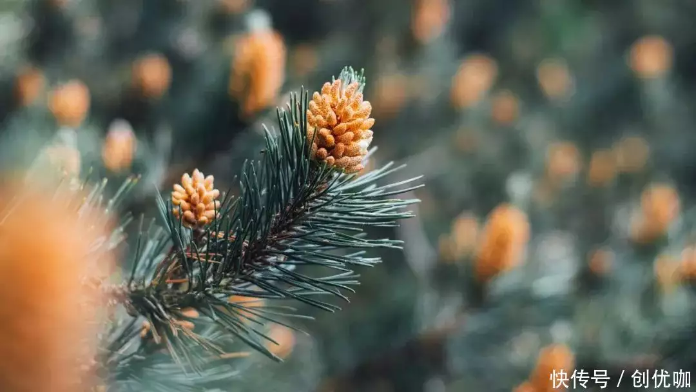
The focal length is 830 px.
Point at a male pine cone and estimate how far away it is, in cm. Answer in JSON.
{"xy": [339, 124], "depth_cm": 28.0}
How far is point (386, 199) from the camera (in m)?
0.30
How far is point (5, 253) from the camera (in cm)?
19.5
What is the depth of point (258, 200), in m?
0.29
